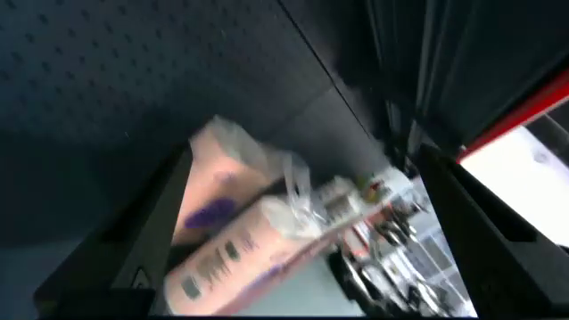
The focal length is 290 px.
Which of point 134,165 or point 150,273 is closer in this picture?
point 150,273

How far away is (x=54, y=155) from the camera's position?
383 millimetres

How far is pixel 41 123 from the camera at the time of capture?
37.0cm

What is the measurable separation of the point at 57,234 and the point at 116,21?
244 millimetres

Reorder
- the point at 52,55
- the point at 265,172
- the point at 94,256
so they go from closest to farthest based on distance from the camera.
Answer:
the point at 94,256 → the point at 52,55 → the point at 265,172

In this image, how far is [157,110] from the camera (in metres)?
0.476

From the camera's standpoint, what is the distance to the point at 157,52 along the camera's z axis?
393mm

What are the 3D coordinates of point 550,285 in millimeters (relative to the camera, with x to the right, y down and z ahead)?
(58, 27, 64)

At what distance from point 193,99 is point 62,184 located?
22.9 centimetres

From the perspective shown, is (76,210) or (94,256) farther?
(76,210)

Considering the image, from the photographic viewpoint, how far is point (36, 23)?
0.947ft

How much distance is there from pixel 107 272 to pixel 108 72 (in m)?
0.379

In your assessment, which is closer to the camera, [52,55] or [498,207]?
[498,207]

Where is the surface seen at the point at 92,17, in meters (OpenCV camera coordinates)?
(-0.204, -0.152, 0.314)

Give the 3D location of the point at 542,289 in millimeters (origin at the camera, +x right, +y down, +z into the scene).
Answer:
(56, 28, 63)

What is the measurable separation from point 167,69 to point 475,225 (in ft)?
1.421

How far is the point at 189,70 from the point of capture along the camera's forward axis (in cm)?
45.0

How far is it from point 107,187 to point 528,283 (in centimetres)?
46.5

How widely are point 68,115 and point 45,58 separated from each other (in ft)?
0.288

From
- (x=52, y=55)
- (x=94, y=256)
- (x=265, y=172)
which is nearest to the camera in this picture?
(x=94, y=256)

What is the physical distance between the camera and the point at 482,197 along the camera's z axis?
0.091m

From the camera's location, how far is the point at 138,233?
8.0 centimetres

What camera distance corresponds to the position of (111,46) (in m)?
0.350
